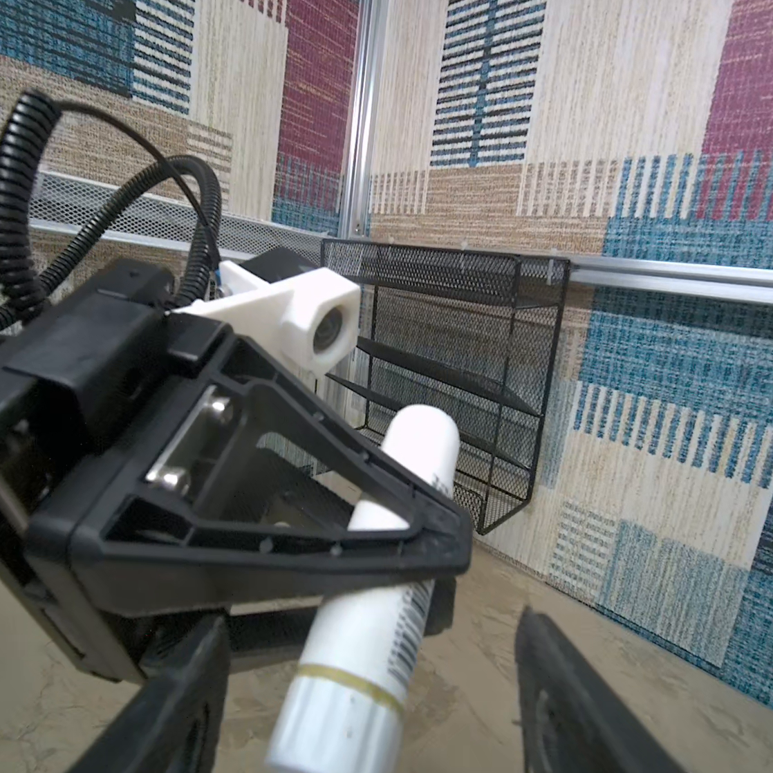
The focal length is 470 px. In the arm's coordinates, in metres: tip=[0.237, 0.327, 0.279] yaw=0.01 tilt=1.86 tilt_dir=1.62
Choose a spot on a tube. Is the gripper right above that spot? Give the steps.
Tube: pixel (366, 660)
Going straight down, the gripper lands at: (368, 651)
Error right in the image ≈ -0.001 m
Error up in the image ≈ -0.001 m
Image right, in the arm's axes = (cos(yaw), sin(yaw)) = (cos(0.01), sin(0.01)) = (1.000, 0.010)
Image up, in the arm's axes = (-sin(yaw), cos(yaw)) = (-0.010, 1.000)
Move = error right × image right + error up × image up = -0.001 × (1.000, 0.010) + (-0.001) × (-0.010, 1.000) = (-0.001, -0.001) m
New position = tip + move = (0.237, 0.327) + (-0.001, -0.001) = (0.236, 0.326) m
Length of the move = √((-0.001)² + (-0.001)²) = 0.001 m
Lined up (within 0.02 m)? 0.001 < 0.02, so yes
